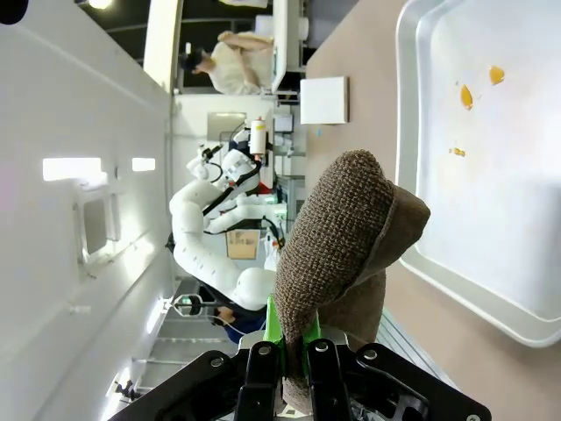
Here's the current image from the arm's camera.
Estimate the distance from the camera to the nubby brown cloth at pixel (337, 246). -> Roughly 0.11m.
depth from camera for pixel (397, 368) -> 0.09m.
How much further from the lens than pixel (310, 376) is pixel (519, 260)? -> Just about 0.16m.
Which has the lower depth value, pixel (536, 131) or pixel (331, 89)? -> Should be pixel (536, 131).
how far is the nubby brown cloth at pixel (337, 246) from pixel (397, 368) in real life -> About 0.05m apart.
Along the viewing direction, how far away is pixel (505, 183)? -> The camera is 0.27m from pixel (505, 183).
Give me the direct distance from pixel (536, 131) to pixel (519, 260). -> The distance is about 0.13m.
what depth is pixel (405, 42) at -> Roughly 0.39m.
